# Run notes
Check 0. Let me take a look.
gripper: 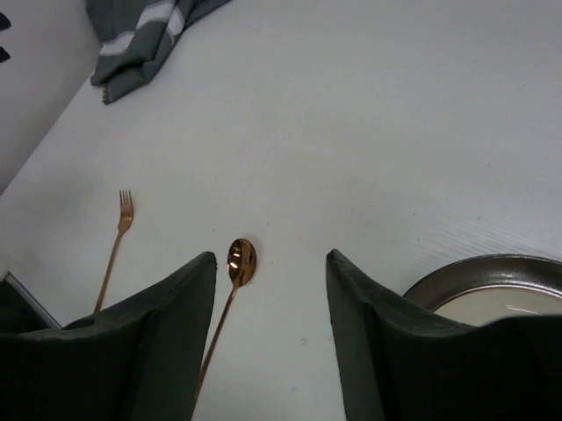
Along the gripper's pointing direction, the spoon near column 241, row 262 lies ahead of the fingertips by 0.123 m.
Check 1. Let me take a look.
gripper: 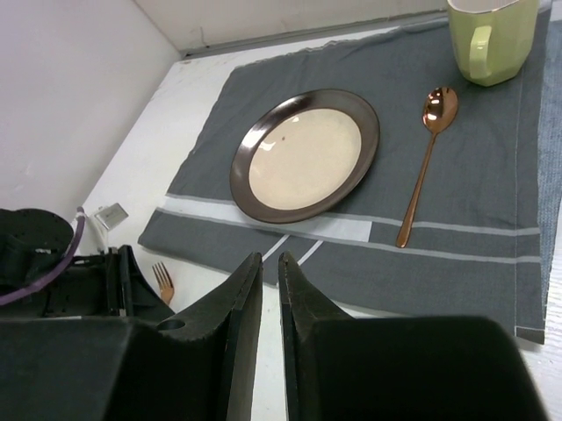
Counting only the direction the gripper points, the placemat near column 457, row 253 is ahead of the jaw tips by 0.104 m.
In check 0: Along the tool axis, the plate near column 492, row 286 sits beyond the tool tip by 0.060 m.
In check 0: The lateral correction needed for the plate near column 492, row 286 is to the right.
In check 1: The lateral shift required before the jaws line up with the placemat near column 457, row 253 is 0.177 m to the right.
